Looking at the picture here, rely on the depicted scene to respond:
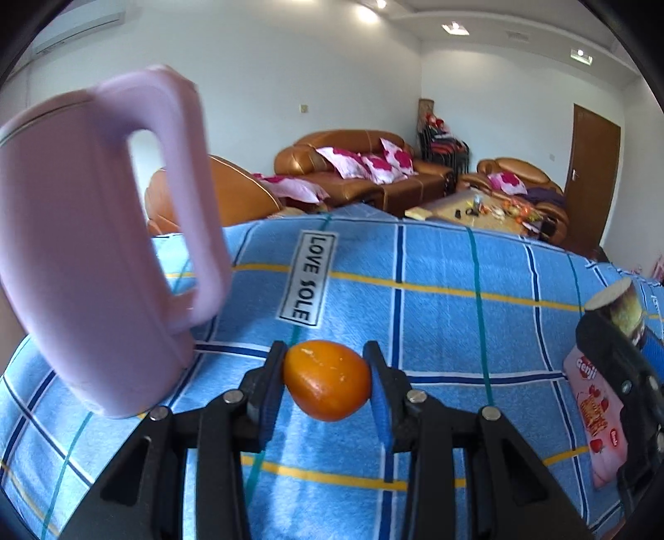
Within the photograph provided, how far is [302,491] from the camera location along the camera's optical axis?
0.107 m

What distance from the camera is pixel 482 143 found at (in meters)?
2.925

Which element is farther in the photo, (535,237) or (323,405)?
(535,237)

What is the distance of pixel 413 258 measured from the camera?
0.224m

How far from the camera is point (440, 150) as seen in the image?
2.996 m

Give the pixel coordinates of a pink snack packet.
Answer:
(598, 411)

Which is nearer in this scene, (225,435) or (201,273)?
(225,435)

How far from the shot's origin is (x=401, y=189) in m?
2.066

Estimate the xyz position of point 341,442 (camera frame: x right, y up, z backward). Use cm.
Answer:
(1.0, -9.6, -13.2)

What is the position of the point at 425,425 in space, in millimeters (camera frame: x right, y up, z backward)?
(30, -42, -63)

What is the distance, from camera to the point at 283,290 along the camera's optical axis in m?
0.214

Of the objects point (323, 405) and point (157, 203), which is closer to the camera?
point (323, 405)

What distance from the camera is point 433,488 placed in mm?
40

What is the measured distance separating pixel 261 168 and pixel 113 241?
2.319 m

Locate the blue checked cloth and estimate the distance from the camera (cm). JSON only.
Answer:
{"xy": [436, 316], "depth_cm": 19.3}

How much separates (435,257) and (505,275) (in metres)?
0.080

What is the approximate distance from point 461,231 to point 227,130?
2.148 m

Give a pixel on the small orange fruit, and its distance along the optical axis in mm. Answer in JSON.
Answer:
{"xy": [327, 379], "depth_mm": 91}

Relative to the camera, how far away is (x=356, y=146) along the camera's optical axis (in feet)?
7.745

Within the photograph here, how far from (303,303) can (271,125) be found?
234.1 cm

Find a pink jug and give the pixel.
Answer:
[89, 245]
